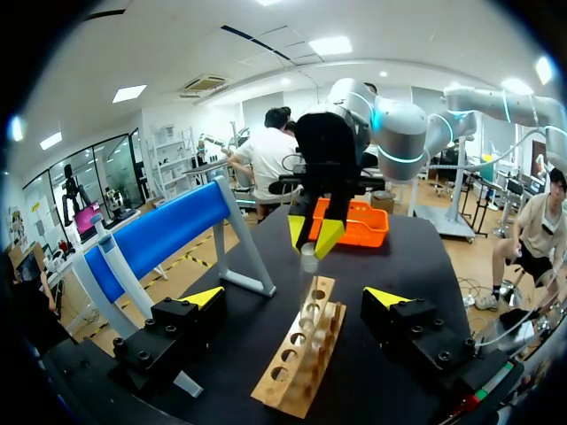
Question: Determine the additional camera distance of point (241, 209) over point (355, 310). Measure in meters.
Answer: 2.51

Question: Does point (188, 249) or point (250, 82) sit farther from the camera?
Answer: point (250, 82)

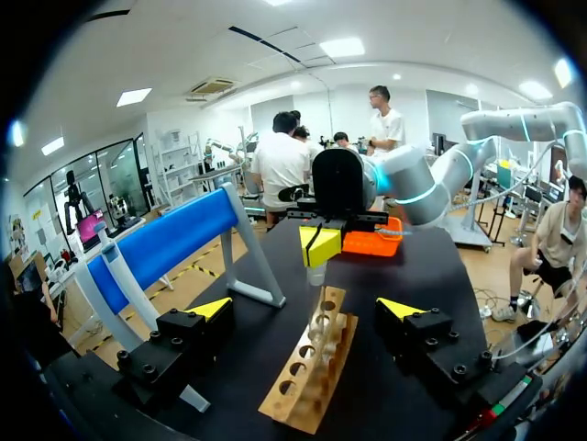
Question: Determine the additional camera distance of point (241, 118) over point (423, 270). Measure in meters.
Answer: 5.03

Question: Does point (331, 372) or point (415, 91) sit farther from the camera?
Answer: point (415, 91)

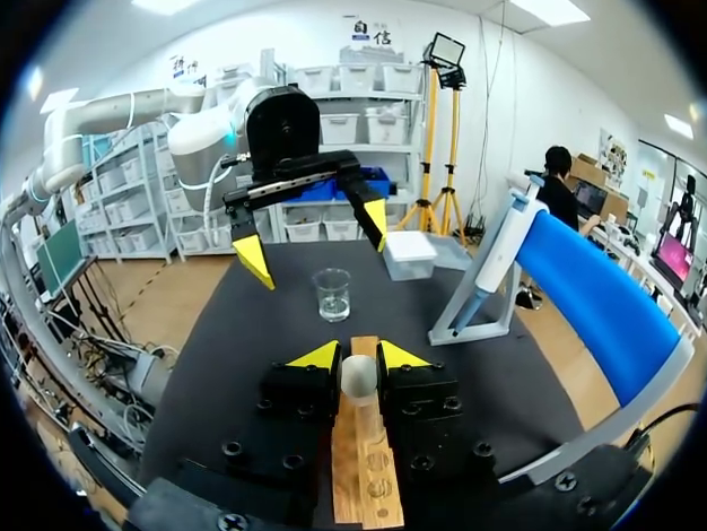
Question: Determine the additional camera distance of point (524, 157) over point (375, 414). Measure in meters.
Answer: 1.82

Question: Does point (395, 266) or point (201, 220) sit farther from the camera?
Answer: point (201, 220)

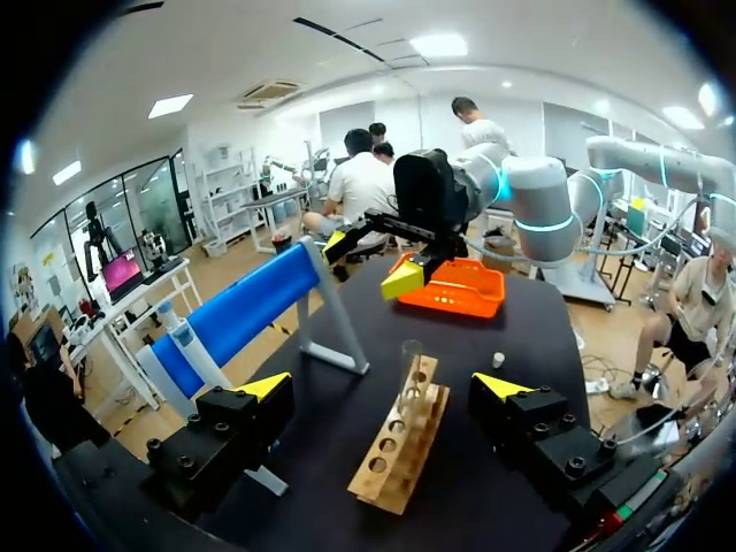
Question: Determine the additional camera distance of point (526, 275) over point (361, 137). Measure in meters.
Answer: 0.69

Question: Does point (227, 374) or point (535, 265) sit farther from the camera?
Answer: point (227, 374)

